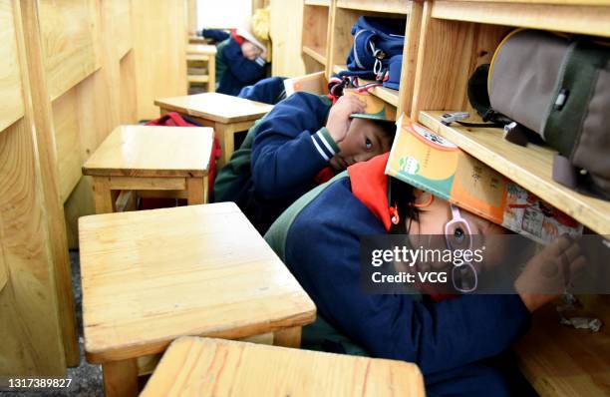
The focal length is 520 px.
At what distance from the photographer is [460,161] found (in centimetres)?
93

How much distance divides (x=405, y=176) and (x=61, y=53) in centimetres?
114

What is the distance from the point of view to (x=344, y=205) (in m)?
1.00

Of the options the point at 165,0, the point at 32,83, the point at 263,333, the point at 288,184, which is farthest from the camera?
the point at 165,0

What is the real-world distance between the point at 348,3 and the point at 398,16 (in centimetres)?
18

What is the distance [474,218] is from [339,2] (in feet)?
3.82

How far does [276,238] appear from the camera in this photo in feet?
3.59

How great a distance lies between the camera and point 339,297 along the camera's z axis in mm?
940

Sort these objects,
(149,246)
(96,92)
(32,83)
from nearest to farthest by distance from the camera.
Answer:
1. (149,246)
2. (32,83)
3. (96,92)

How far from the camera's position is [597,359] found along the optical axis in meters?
0.97

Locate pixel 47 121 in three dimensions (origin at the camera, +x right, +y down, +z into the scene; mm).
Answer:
(-647, -194, 1299)

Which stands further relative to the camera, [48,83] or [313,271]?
[48,83]

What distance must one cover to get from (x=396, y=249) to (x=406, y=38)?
17.5 inches

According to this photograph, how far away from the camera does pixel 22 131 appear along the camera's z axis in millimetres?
1198

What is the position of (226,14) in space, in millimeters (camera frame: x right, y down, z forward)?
(-742, -1744, 4902)

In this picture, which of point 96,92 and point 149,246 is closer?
point 149,246

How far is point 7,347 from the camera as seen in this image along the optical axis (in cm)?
137

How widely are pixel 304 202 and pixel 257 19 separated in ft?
10.2

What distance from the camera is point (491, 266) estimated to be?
1004 mm

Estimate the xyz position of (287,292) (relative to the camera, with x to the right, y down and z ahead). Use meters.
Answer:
(-0.03, 0.15, 0.82)

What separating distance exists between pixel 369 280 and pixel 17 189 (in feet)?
2.89

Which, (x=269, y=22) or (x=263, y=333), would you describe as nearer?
(x=263, y=333)

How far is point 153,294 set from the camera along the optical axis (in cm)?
79
